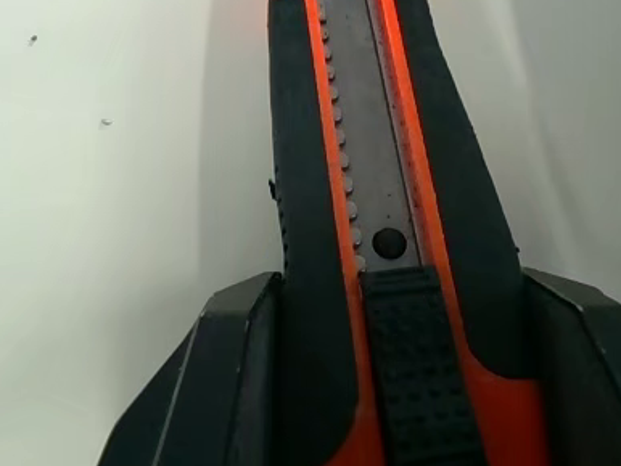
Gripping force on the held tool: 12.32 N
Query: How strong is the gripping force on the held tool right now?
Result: 12.32 N
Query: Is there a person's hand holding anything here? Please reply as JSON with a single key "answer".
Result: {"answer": "no"}
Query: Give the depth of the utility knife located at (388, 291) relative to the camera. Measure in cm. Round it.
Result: approx. 9 cm
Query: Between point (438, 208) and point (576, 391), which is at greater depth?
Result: point (438, 208)
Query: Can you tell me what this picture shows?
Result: A close-up of an orange and black utility knife between two dark gripper fingers, above a pale surface.
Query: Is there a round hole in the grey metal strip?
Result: Yes, there is.
